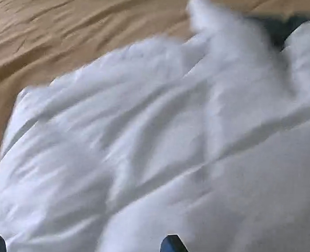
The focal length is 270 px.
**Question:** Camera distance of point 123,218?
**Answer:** 20.7 cm.

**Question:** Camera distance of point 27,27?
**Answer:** 45.4 cm.

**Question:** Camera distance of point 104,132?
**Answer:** 27.0 cm.

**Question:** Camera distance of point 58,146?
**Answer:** 25.5 cm.

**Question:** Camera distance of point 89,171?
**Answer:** 23.8 cm.

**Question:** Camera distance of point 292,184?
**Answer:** 23.1 cm.

